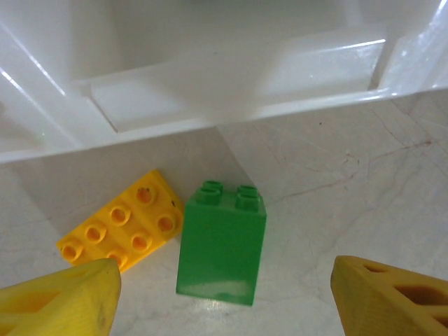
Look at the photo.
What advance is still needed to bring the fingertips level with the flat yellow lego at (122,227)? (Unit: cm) I'd say 3.7 centimetres.
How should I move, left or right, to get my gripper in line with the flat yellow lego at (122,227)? Should be left.
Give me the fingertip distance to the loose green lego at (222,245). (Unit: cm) That's about 1.4 centimetres.
